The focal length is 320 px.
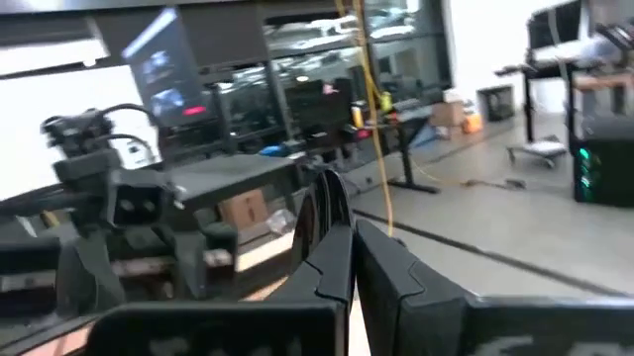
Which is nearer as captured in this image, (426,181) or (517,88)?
(426,181)

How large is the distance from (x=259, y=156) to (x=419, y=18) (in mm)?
4466

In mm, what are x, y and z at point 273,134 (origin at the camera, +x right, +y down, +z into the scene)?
(-540, -461, 3555)

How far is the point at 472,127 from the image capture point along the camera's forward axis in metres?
4.70

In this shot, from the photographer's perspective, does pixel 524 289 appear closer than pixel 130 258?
No

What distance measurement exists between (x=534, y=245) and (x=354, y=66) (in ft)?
9.62

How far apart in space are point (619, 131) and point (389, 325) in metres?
2.60

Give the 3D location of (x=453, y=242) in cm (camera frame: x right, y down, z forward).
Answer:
(84.4, 42.9, 208.6)

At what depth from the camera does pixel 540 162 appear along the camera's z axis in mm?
3067

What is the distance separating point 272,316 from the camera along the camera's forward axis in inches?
1.36

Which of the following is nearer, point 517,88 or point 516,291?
point 516,291

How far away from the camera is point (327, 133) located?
7.392 feet

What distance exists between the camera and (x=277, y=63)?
11.535 feet

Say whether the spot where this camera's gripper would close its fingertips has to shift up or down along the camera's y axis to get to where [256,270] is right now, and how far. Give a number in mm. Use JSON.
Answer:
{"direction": "down", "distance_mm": 172}

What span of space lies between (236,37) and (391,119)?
1808 millimetres

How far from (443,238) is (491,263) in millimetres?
393

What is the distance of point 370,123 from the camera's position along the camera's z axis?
2.60 m

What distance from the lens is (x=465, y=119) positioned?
15.313 ft

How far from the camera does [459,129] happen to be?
180.99 inches

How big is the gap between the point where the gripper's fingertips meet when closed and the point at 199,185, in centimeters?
96.4

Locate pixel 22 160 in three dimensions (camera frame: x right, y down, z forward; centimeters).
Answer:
(-203.8, -10.8, 216.4)

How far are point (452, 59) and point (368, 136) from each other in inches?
132.68

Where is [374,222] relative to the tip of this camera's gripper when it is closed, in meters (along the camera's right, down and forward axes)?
(0.414, 0.352, 2.534)

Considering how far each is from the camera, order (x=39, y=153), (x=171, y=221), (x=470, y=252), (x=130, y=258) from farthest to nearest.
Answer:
(x=39, y=153) → (x=470, y=252) → (x=171, y=221) → (x=130, y=258)

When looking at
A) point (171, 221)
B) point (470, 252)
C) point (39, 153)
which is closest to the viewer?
point (171, 221)

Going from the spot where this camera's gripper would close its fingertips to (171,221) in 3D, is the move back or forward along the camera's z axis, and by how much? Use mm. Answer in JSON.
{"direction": "forward", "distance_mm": 202}

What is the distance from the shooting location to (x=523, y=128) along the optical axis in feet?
14.28
